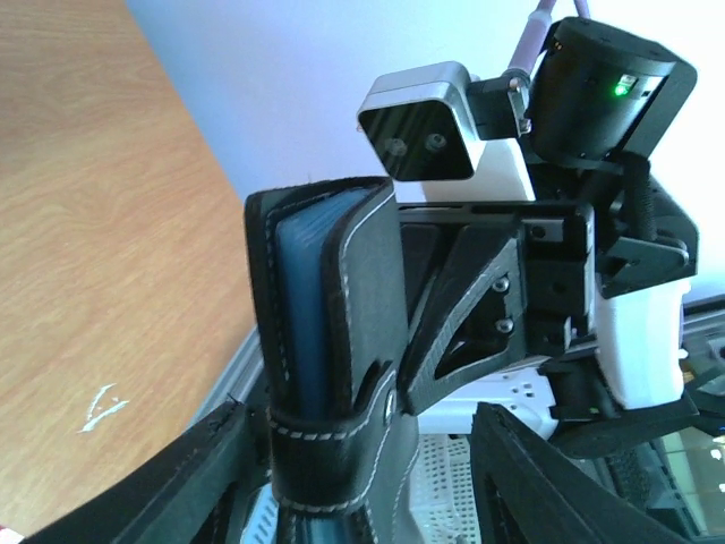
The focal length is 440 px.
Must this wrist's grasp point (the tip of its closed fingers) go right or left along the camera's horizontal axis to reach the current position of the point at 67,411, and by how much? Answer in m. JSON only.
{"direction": "left", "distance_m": 0.225}

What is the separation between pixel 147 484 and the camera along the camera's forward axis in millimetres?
60

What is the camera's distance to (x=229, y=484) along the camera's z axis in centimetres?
8.6

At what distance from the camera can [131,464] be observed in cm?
37.2

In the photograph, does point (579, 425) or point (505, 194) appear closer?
point (505, 194)

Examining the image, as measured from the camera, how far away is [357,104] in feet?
2.050

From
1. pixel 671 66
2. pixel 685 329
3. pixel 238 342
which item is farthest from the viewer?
pixel 685 329

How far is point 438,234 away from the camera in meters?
0.192

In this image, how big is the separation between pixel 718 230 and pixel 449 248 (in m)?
0.633

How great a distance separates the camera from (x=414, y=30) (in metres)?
0.574

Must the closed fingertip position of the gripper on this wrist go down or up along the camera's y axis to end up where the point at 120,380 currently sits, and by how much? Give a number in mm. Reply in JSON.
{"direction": "down", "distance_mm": 64}

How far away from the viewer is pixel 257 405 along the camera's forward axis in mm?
542

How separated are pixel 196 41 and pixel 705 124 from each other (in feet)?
2.227

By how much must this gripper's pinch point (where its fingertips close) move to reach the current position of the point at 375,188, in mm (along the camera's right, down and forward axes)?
(3, -52, 6)

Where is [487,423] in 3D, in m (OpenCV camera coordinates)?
(0.026, 0.031, 0.089)

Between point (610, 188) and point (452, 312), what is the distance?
0.157 meters

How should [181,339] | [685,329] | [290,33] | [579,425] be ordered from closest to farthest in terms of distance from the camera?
[579,425]
[181,339]
[290,33]
[685,329]

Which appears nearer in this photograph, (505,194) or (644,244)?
(505,194)

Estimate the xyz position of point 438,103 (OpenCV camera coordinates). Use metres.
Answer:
(0.029, -0.060, 0.161)

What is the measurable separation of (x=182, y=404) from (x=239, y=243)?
0.252 m

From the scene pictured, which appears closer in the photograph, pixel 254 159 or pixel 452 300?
pixel 452 300

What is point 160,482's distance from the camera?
0.061 meters

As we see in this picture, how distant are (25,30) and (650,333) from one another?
24.20 inches

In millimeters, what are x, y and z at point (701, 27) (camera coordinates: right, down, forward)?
(399, -281, 513)

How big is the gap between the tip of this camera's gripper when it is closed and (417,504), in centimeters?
84.3

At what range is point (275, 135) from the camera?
2.153 feet

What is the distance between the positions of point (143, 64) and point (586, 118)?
1.792ft
